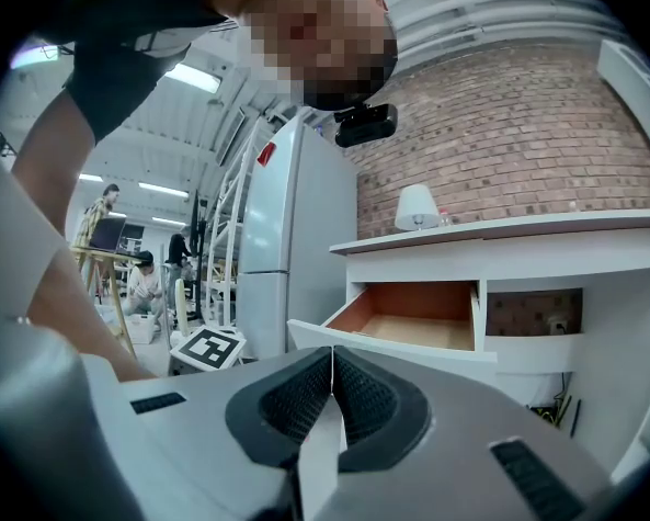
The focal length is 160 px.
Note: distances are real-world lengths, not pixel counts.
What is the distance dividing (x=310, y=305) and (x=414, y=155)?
41.93 inches

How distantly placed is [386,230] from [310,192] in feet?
1.650

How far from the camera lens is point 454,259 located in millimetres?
267

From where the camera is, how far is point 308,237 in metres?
0.726

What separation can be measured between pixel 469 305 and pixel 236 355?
0.438 m

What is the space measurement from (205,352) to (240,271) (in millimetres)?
840

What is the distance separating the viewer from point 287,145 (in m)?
0.716

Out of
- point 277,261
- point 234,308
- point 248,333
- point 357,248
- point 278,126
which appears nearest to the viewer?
point 357,248

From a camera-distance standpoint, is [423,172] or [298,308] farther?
[423,172]

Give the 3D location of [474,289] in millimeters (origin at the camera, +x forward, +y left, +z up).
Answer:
(275, -321, -60)

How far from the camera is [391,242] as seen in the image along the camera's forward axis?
0.324 meters

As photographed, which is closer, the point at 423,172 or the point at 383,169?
the point at 423,172

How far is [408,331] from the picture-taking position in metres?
0.366

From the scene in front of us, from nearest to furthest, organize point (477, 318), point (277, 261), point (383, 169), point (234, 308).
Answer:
point (477, 318), point (277, 261), point (383, 169), point (234, 308)

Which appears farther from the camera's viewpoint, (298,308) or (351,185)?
(351,185)

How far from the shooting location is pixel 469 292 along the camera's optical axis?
0.956ft

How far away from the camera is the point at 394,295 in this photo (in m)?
0.438

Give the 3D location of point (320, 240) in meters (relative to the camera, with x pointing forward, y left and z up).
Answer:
(0.778, 0.021, 0.094)

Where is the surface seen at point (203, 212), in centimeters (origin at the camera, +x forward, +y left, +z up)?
(219.4, 187.3, 74.7)

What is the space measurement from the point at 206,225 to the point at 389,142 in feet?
8.368

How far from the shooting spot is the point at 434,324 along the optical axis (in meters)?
0.353

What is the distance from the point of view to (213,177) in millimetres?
2952

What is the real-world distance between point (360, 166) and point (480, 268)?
3.881 ft
